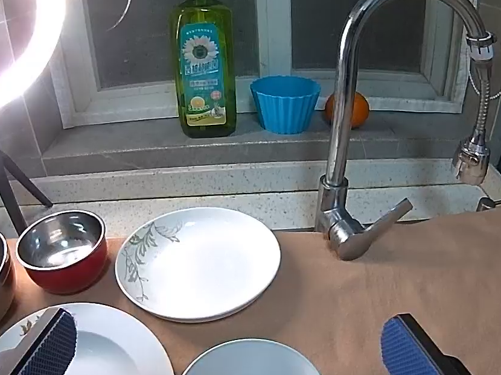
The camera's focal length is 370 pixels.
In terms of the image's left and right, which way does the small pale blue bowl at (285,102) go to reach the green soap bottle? left
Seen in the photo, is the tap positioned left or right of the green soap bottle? right
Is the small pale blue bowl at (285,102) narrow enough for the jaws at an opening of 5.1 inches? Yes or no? Yes.
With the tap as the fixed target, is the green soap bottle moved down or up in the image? down
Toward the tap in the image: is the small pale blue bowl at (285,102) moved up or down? down
